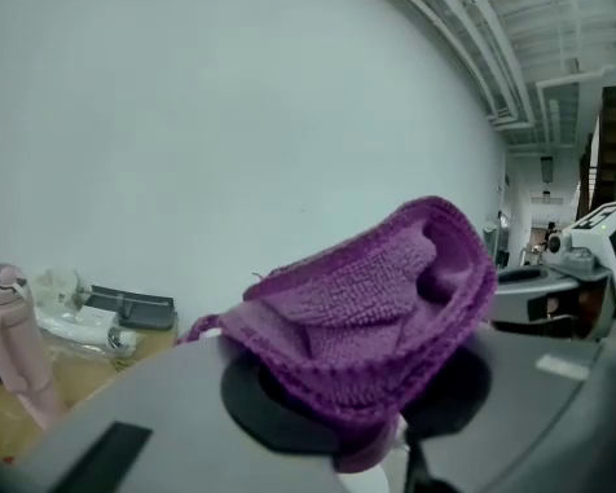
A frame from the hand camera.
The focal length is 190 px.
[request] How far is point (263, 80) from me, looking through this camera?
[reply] Estimated at 56.5cm.
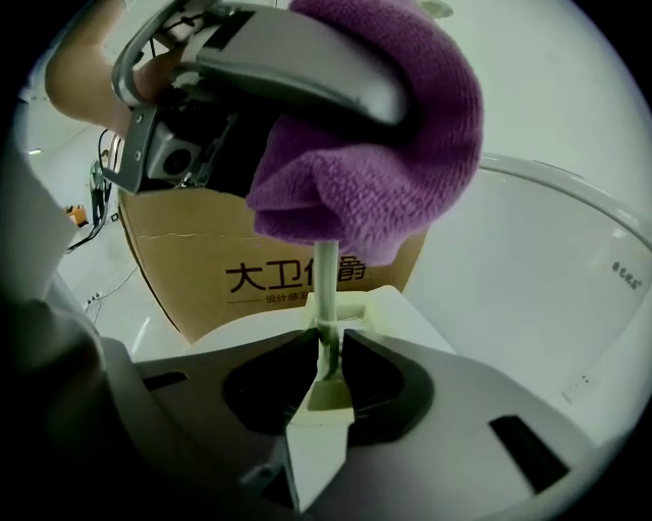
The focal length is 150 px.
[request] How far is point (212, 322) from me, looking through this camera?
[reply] Estimated at 35.3cm.
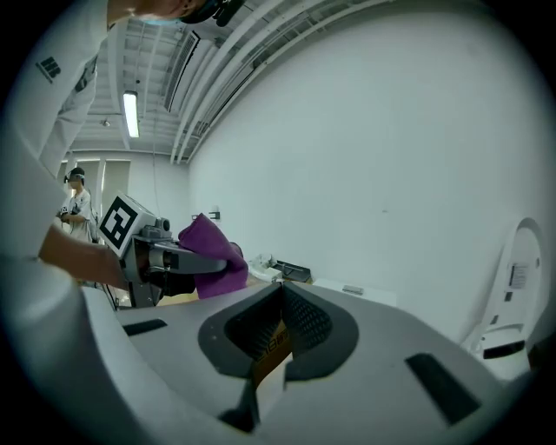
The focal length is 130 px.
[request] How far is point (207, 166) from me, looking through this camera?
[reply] Estimated at 203.2cm.
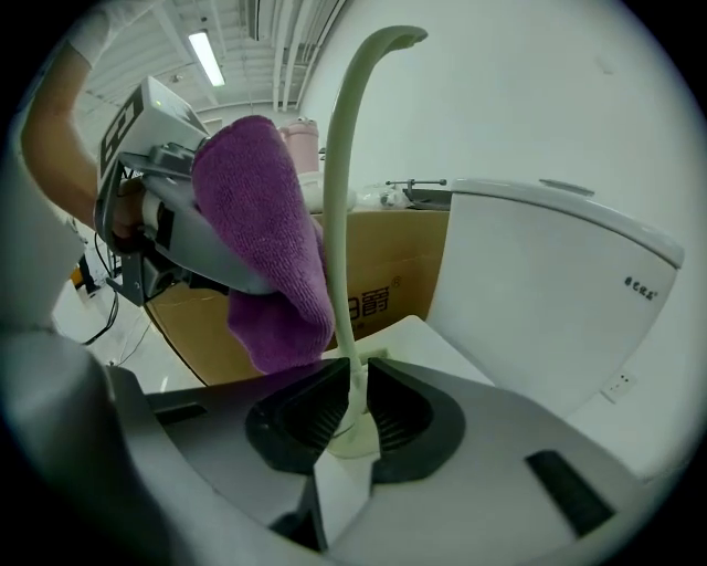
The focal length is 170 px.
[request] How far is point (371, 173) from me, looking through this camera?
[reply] Estimated at 87.6cm.
